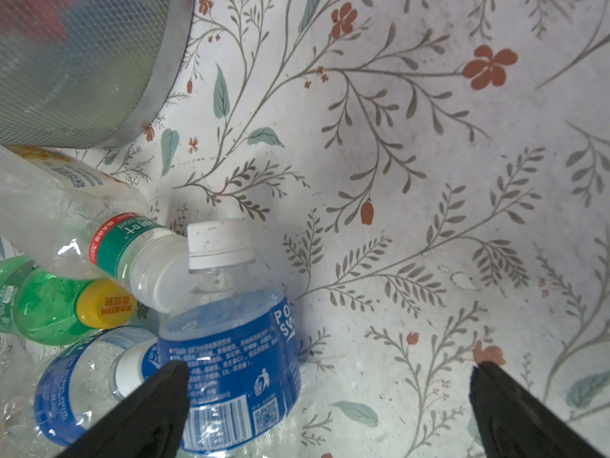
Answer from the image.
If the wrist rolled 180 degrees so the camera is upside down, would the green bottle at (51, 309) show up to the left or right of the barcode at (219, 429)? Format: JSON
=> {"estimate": "right"}
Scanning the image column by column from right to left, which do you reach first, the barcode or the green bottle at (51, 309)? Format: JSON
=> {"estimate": "the barcode"}
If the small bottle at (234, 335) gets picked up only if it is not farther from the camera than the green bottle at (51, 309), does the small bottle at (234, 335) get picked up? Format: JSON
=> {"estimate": "yes"}
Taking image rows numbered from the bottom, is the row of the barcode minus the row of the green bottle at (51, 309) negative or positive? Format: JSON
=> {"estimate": "negative"}
